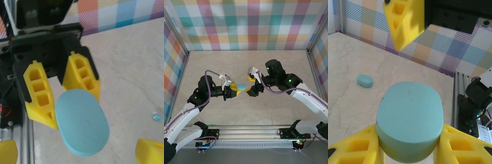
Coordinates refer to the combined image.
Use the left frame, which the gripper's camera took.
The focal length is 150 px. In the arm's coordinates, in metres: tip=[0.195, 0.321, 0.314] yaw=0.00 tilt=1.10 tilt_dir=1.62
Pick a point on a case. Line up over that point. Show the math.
Case: at (82, 122)
Going straight down, the gripper lands at: (78, 155)
Offset right in the image ≈ 0.003 m
Offset up in the image ≈ 0.025 m
Image right, in the arm's axes = (cos(yaw), sin(yaw)) = (cos(0.00), sin(0.00)) = (1.000, 0.000)
Image up, in the arm's axes = (-sin(yaw), cos(yaw)) = (0.000, 1.000)
Move = offset right × image right + offset up × image up = 0.003 × (1.000, 0.000) + 0.025 × (0.000, 1.000) = (0.003, 0.025) m
Goal = tip + move = (0.195, 0.321) + (0.003, 0.025) = (0.198, 0.346) m
Length of the move = √(0.003² + 0.025²) = 0.025 m
Lined up before moving (within 0.02 m)? 0.025 ≥ 0.02, so no
